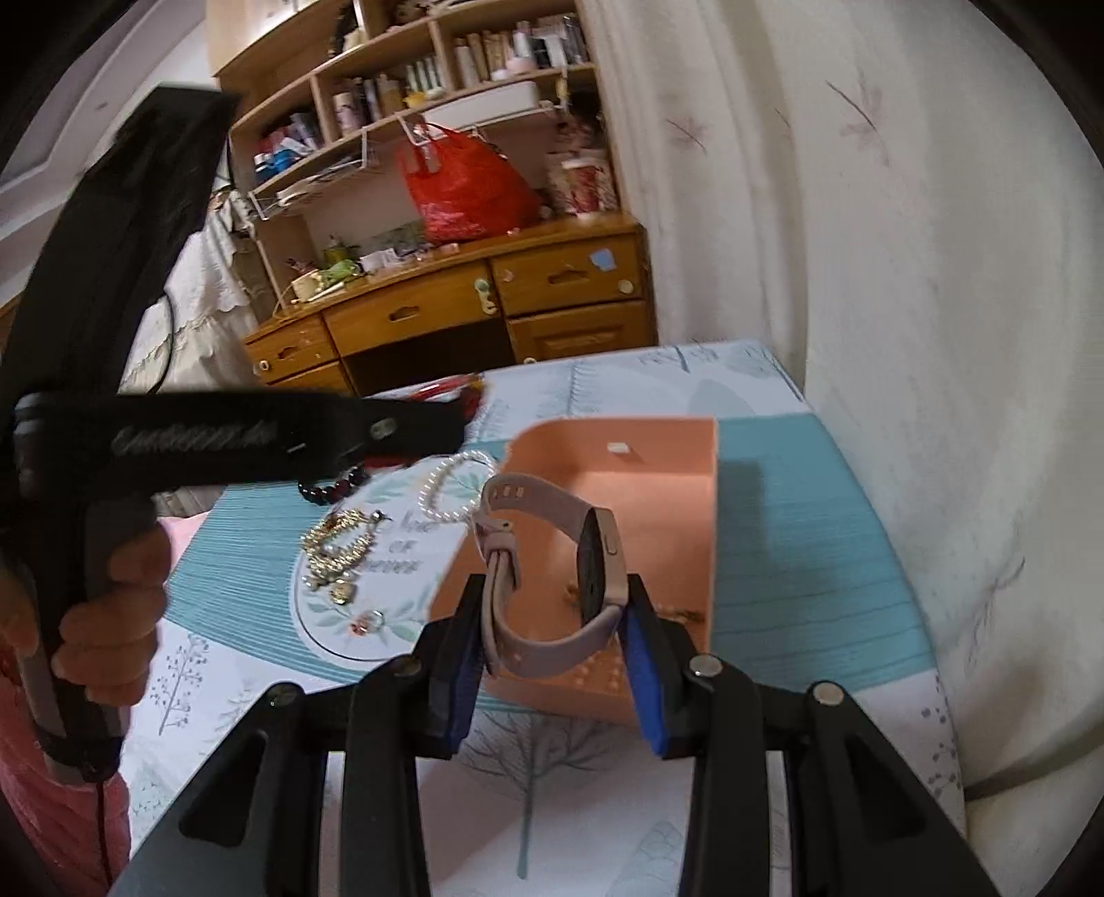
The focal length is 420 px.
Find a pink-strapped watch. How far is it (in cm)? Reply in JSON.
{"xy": [592, 528], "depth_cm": 13.1}
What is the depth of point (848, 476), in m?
0.254
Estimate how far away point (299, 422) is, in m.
0.072
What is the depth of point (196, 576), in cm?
32.0
